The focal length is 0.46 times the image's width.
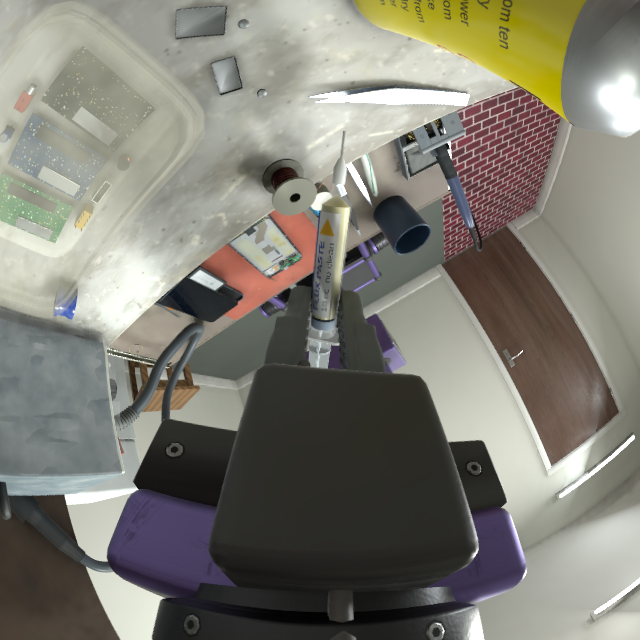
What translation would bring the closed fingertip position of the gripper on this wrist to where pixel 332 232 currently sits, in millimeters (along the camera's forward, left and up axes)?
(-32, -3, 31)

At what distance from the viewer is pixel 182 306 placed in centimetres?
45.0

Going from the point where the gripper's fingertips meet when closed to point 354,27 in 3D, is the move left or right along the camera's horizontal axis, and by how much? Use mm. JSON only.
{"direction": "right", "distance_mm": 18}

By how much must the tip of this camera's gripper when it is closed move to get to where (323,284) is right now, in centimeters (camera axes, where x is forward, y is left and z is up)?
(-1.8, 0.1, 0.8)

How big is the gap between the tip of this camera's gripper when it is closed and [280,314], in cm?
195.7

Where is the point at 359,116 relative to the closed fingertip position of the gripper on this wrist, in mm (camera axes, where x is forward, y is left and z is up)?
(5, -25, 134)

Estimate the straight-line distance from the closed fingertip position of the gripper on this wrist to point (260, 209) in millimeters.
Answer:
105

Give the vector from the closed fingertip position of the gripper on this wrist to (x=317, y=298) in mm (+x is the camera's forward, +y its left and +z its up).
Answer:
(-13, 4, 1)

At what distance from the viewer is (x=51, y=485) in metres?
0.16

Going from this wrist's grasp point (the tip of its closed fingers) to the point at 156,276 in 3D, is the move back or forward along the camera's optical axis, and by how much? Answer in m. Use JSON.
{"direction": "forward", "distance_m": 0.061}

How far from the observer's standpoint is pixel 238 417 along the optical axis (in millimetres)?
2631

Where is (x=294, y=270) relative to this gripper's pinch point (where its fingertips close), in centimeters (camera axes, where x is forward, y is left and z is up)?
(35.2, 4.8, 7.8)

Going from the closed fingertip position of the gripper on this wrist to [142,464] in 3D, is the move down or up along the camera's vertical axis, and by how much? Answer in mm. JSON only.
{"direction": "down", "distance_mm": 41}

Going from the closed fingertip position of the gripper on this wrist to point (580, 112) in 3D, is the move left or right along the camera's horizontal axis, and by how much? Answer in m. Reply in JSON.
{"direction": "right", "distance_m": 0.077}

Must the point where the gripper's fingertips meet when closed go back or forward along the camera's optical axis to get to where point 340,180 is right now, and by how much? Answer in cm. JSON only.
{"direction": "back", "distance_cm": 3.9}

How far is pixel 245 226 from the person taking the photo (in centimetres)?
22.8

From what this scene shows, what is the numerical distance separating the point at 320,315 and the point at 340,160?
0.266 feet

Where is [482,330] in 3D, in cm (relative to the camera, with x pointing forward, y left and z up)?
(213.5, -131.7, -8.5)
